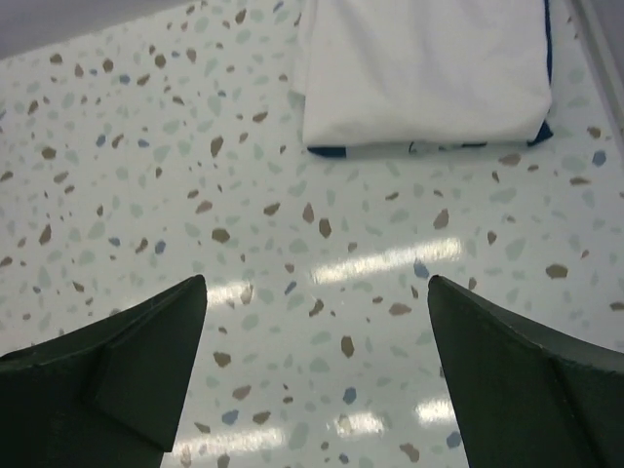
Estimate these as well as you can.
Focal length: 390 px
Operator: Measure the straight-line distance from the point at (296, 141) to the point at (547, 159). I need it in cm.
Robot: roughly 25.2 centimeters
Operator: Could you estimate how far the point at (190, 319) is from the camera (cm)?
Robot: The camera is 13.0 centimeters from the point at (190, 319).
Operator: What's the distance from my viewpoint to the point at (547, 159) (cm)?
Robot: 37.1 centimeters, roughly.
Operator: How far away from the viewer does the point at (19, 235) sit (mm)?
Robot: I'd estimate 451 millimeters.
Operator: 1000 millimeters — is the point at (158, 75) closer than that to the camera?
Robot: Yes.
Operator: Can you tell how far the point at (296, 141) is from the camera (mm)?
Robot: It's 415 millimeters away.
